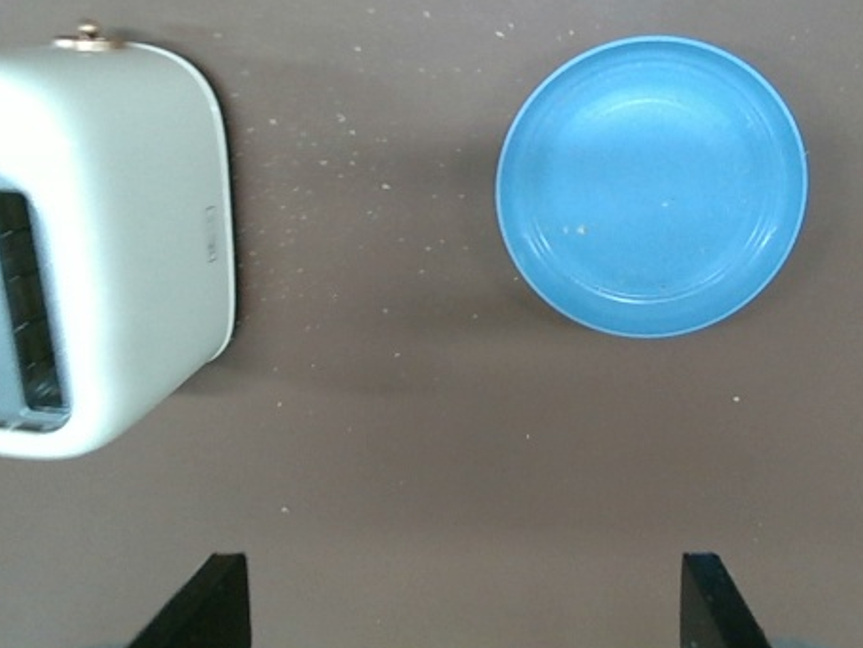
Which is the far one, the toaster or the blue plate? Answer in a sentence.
For the toaster versus the blue plate, the deeper object is the blue plate.
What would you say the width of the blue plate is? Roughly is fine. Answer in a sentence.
From the image, the width of the blue plate is estimated at 20 cm.
